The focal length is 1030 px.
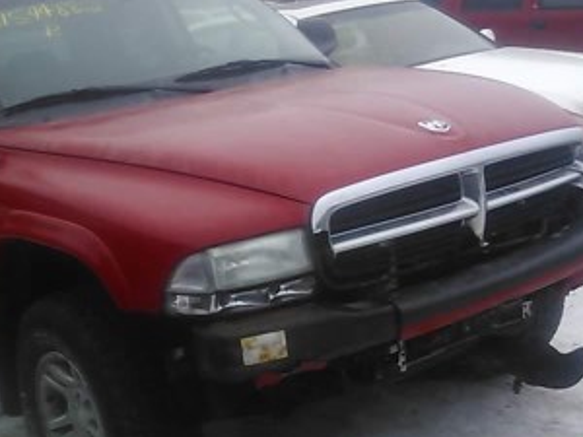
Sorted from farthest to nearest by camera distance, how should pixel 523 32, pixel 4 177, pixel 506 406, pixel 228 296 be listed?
pixel 523 32 → pixel 506 406 → pixel 4 177 → pixel 228 296

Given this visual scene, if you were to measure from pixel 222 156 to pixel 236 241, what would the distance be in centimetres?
35

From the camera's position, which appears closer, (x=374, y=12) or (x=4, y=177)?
(x=4, y=177)

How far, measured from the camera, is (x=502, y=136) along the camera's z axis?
3428 millimetres

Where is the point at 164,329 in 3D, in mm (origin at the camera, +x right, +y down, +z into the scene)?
(-377, 328, 3033)

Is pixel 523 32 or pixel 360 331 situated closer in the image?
pixel 360 331

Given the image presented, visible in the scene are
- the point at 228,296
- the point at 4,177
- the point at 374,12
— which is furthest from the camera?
the point at 374,12

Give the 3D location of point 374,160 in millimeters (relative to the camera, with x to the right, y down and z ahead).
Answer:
(237, -168, 3079)

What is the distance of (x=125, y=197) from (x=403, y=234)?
0.82 meters

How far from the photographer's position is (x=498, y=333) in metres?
3.45

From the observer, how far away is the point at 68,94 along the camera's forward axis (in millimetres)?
3845

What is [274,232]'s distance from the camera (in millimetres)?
2862

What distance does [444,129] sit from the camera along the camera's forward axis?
11.0 ft

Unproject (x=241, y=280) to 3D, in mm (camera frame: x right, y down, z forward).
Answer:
(-136, 170, 2828)

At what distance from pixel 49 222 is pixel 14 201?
0.26 meters

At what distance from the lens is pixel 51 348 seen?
3292mm

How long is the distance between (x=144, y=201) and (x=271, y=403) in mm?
711

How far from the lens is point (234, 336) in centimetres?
276

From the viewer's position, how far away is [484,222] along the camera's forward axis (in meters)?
3.32

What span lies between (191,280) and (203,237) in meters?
0.12

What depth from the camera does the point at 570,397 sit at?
4.26 meters

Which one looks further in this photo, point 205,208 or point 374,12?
point 374,12

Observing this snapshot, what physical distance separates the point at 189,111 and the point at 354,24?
14.1 ft
